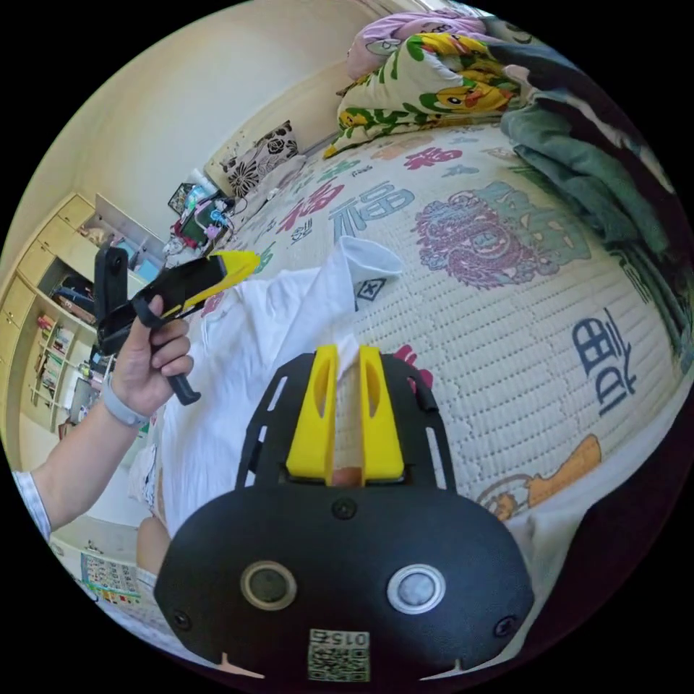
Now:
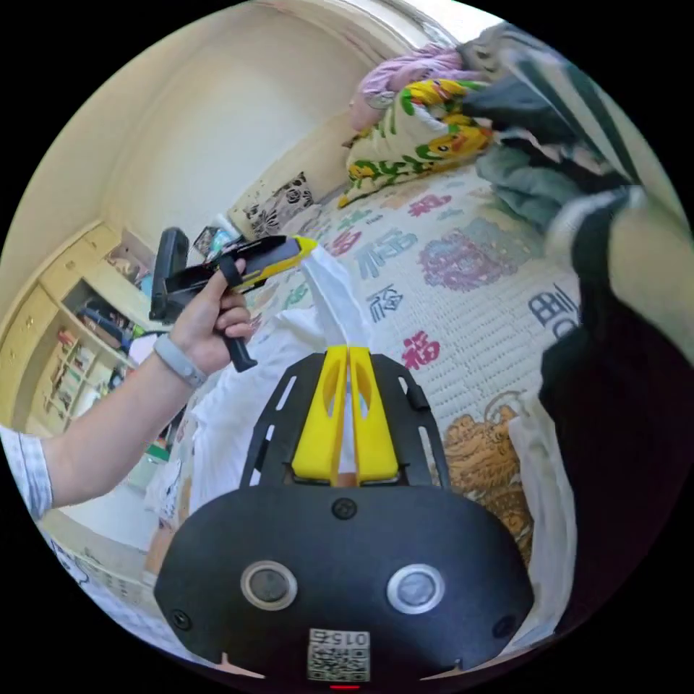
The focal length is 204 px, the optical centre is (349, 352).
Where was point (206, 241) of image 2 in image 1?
[180, 198]
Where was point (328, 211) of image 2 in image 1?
[312, 162]
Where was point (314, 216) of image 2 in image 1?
[296, 168]
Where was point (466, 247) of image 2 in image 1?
[484, 217]
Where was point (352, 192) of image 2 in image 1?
[340, 141]
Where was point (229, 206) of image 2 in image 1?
[206, 160]
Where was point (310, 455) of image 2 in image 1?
moved
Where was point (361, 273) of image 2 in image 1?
[335, 238]
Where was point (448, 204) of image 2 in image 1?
[457, 160]
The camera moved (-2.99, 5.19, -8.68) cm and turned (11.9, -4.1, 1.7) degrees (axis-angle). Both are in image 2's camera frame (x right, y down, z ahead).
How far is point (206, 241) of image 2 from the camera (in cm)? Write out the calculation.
Same point in image 1: (180, 198)
Lens distortion: too large to triangulate
Estimated depth: about 178.2 cm
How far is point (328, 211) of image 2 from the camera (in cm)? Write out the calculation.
Same point in image 1: (312, 162)
Lens distortion: too large to triangulate
Estimated depth: about 114.2 cm
